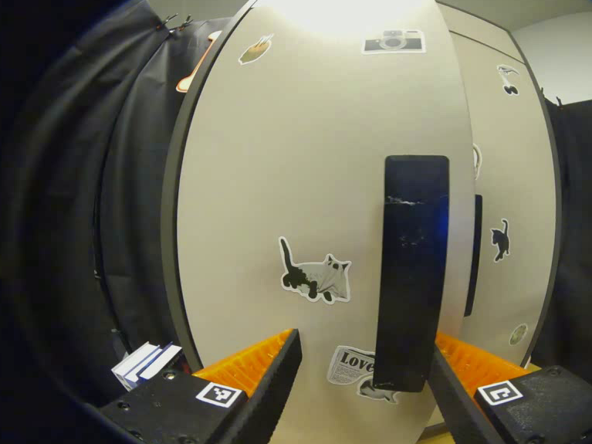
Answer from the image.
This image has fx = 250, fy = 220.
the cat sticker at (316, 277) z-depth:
0.14 metres
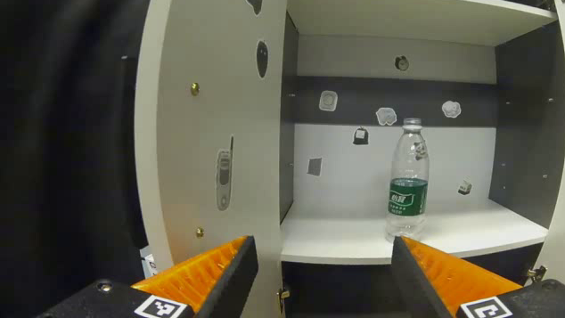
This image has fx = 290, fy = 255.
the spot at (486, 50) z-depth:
0.51 metres
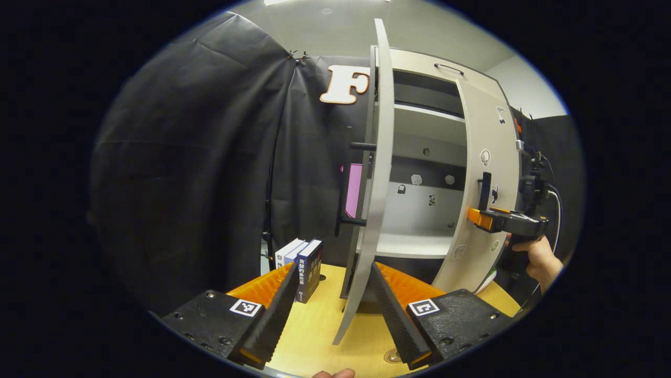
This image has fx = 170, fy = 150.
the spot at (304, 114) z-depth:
0.69 metres
